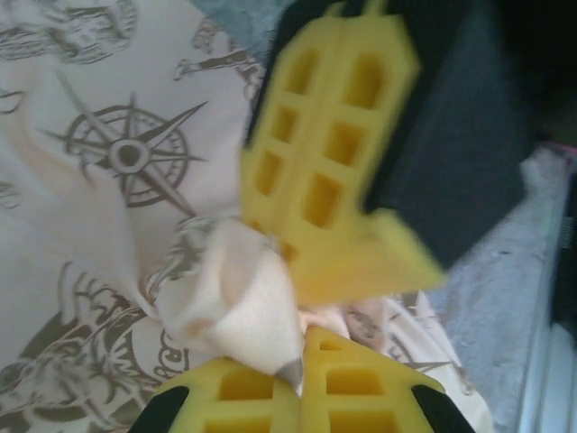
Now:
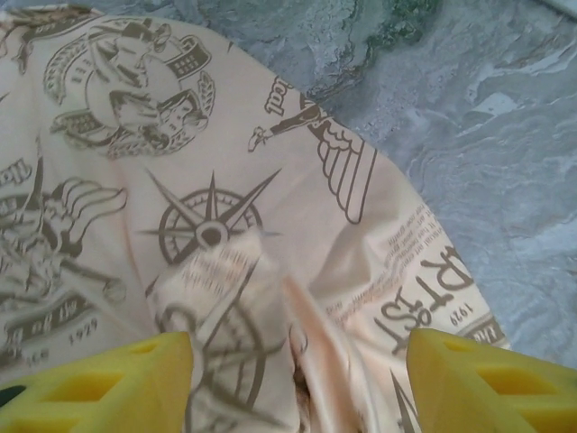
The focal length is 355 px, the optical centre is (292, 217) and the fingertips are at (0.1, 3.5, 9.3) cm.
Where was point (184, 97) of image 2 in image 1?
[100, 13]
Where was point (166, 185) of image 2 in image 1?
[76, 92]
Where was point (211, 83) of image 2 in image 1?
[134, 7]
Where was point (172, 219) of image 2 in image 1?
[82, 130]
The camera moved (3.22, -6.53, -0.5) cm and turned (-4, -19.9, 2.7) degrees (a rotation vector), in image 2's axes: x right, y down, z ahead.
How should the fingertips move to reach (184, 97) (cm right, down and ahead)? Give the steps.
In image 1: (100, 13)
Lens distortion: small
With the camera's turn undone = (100, 13) rotated by (4, 19.9, -2.7) degrees = (226, 11)
Shift in y = 11 - 97 = -86 px
Pixels from centre = 11 - 217 = -206 px
Depth = (focal length * move down - pixels from centre * move ahead) / shift = (355 * (-6.53) - (-206) * (-0.5)) / (-86) = (-2318.15 - 103) / (-86) = -2421.15 / (-86) = 28.2 cm
Right of the camera: about -8.7 cm
Down from the camera: about -9.5 cm
Offset = (right, down, depth) - fingertips = (-8.7, -9.5, 28.2) - (0.1, 3.5, 9.3) = (-8.8, -13.0, 18.9) cm
Between the fingers? no
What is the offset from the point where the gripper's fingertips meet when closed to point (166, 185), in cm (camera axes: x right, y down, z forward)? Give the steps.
In image 1: (76, 92)
Lens distortion: small
With the camera's turn undone = (76, 92) rotated by (4, 19.9, -2.7) degrees = (212, 89)
Shift in y = 89 - 185 = -96 px
Pixels from centre = 89 - 217 = -128 px
Depth = (focal length * move down - pixels from centre * move ahead) / shift = (355 * (-6.53) - (-128) * (-0.5)) / (-96) = (-2318.15 - 64) / (-96) = -2382.15 / (-96) = 24.8 cm
Right of the camera = (x - centre x) * depth / focal length = (166 - 292) * 24.8 / 355 = -8.8 cm
Down from the camera = (y - centre y) * depth / focal length = (185 - 217) * 24.8 / 355 = -2.2 cm
Offset = (right, down, depth) - fingertips = (-8.8, -2.2, 24.8) - (0.1, 3.5, 9.3) = (-8.9, -5.7, 15.5) cm
Between the fingers? no
